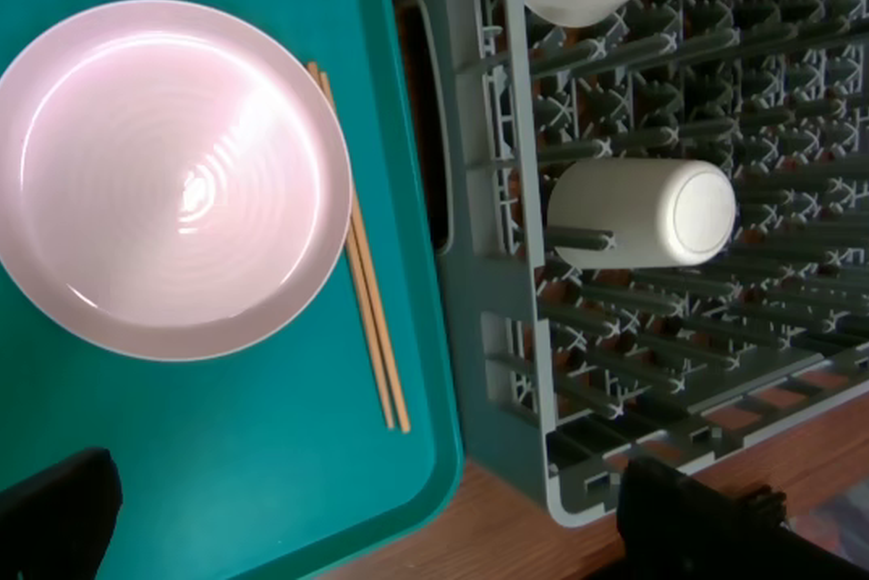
Q1. what sideways move puts the gripper in line with the white plate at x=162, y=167?
A1. Left by 113 millimetres

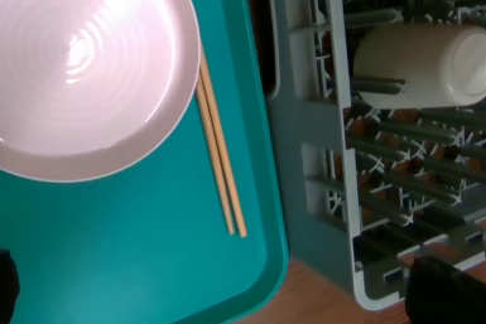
Q2. what sideways move puts the gripper in line with the white plate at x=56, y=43?
A2. Left by 111 millimetres

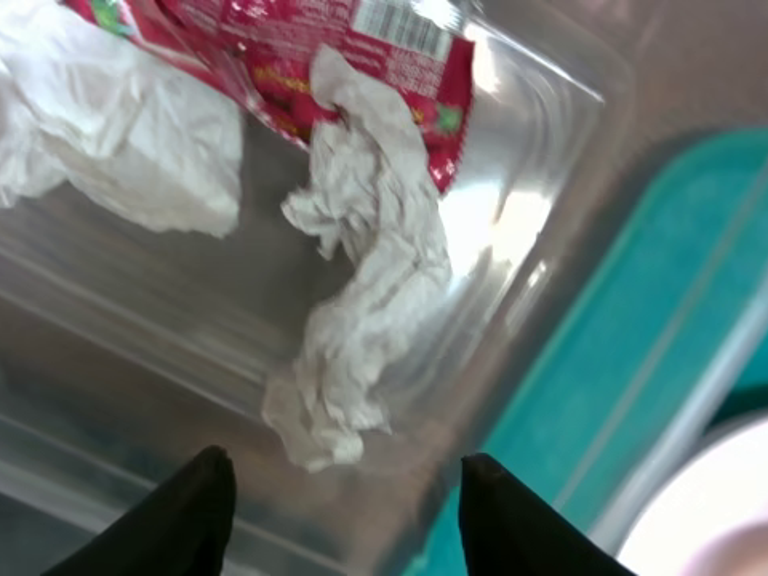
Q3. what sideways move puts the gripper in line with the white plate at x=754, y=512?
A3. Right by 183 millimetres

